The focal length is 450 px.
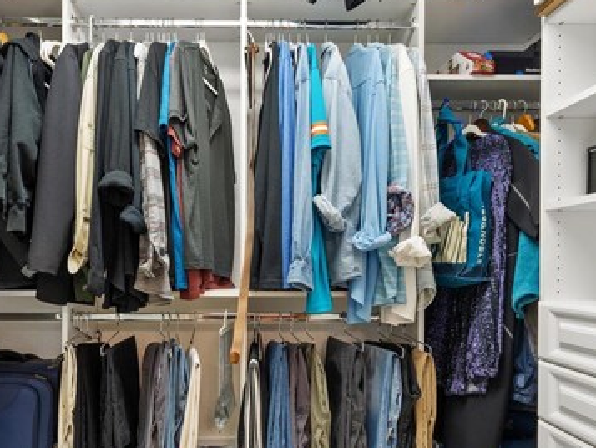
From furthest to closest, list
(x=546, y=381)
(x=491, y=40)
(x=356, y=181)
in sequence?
1. (x=491, y=40)
2. (x=356, y=181)
3. (x=546, y=381)

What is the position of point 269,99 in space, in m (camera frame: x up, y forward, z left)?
(0.42, 1.58, 0.11)

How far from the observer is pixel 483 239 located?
1.58m

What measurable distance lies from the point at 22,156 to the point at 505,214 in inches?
62.8

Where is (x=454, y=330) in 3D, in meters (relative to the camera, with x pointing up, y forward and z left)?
(-0.40, 1.70, -0.57)

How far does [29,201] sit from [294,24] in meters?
1.14

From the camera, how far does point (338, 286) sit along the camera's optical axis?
1587mm

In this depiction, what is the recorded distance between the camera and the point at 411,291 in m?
1.54

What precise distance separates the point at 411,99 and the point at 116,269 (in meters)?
1.13

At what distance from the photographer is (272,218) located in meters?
1.49

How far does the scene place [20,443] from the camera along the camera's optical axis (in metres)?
1.46

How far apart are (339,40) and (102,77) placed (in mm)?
1049

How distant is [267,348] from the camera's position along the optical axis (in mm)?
1617

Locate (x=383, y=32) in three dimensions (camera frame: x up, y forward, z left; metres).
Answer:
(0.78, 1.99, -0.34)

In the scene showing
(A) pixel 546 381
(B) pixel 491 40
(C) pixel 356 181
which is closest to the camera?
(A) pixel 546 381

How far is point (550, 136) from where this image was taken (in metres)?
1.39

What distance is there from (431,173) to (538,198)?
0.34 meters

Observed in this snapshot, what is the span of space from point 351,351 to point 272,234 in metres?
0.51

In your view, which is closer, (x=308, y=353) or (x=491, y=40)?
(x=308, y=353)

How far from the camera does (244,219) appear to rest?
1595 millimetres

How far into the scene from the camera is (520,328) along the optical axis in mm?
1599

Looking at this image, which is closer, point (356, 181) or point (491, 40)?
point (356, 181)
